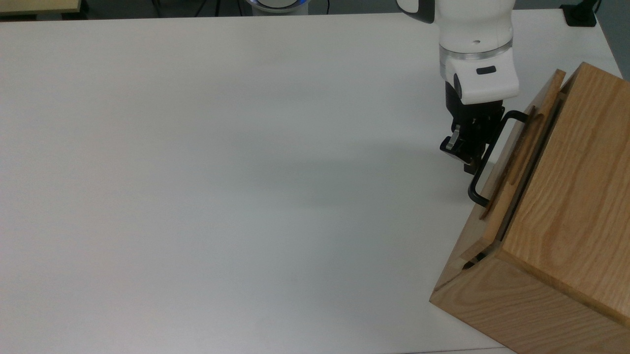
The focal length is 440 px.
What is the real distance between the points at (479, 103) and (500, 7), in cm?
12.7
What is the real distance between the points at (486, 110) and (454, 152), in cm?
7.1
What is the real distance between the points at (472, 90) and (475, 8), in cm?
9.0
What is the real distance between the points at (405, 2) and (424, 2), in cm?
4.0
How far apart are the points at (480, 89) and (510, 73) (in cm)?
4.0
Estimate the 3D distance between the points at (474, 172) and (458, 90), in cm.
19.9
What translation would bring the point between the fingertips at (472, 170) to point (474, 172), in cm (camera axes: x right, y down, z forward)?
-0.1, 0.3, -1.0
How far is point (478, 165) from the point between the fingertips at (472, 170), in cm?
2.1
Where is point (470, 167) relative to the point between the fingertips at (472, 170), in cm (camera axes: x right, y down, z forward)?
-1.1, -0.4, -2.1
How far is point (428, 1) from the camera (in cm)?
53.4
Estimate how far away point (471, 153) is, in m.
0.66
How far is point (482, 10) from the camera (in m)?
0.49
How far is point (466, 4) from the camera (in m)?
0.49
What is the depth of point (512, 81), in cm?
50.2
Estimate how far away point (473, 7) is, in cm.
48.6
